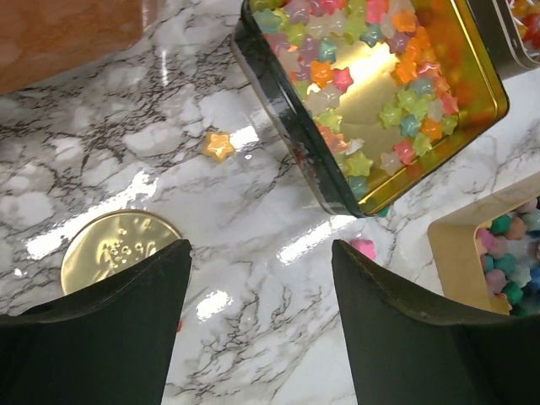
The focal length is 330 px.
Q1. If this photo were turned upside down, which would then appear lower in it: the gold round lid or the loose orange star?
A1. the loose orange star

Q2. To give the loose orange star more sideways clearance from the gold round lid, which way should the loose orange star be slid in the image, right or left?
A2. right

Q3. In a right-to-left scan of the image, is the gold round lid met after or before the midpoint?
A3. after

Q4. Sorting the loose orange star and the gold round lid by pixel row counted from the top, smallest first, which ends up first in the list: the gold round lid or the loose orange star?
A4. the loose orange star

